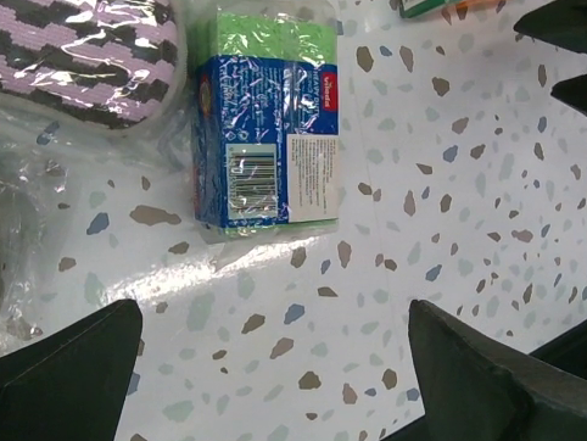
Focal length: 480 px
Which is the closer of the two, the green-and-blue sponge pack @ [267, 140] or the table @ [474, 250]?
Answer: the green-and-blue sponge pack
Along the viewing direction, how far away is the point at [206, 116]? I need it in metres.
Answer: 0.269 m
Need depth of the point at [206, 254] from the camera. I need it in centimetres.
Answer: 31.5 cm
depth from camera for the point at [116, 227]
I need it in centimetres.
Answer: 28.9 cm
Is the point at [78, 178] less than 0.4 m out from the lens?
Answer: yes
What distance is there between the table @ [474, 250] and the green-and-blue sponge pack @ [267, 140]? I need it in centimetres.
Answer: 25.4 cm
